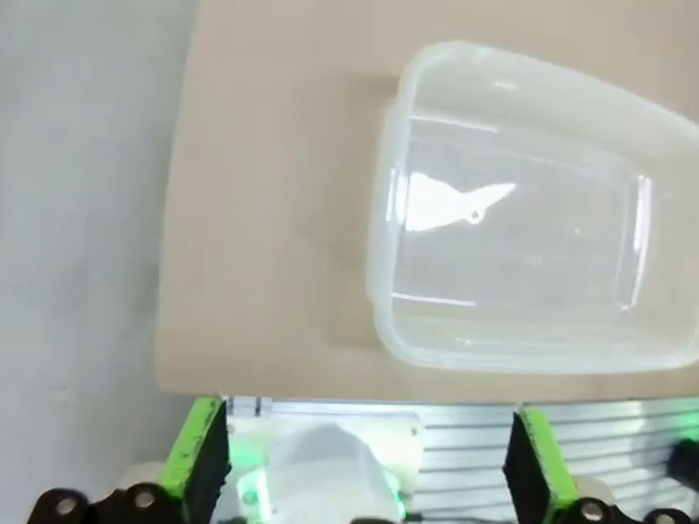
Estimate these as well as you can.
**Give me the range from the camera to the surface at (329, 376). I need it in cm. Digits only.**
41.1

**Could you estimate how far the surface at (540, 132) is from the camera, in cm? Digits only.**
44.1

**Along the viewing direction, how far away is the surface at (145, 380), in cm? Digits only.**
125.0

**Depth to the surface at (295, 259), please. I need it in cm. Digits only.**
39.7

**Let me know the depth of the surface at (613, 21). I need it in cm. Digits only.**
45.6

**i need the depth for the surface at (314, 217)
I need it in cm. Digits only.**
39.7

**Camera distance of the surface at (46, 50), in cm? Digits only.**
110.6

